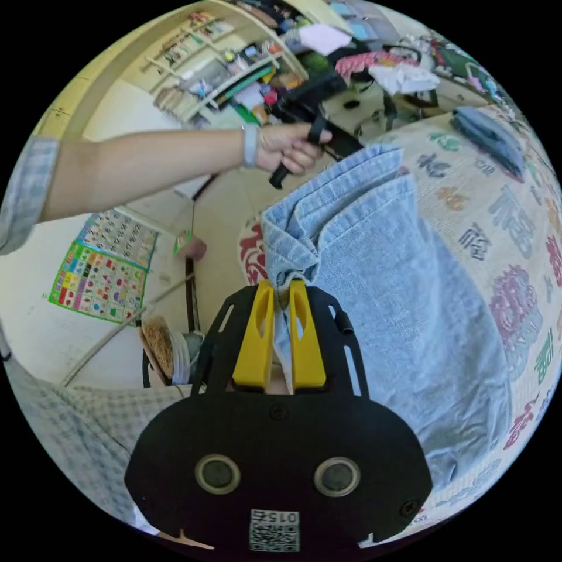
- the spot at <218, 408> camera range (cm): 4.4
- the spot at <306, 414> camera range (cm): 4.4
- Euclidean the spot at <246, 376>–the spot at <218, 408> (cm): 1.9
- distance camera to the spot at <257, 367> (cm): 6.4
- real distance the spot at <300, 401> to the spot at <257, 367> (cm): 2.4
